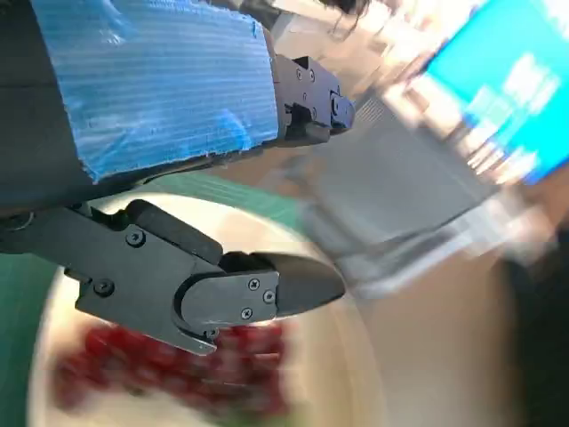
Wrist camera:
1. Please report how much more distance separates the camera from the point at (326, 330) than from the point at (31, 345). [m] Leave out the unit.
0.122
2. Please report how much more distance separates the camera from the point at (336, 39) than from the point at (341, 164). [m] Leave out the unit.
0.754
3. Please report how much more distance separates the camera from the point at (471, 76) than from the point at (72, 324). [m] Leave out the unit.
0.997
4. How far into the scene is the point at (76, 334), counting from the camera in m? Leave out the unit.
0.200
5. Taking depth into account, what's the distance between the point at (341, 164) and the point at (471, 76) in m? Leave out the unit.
0.568
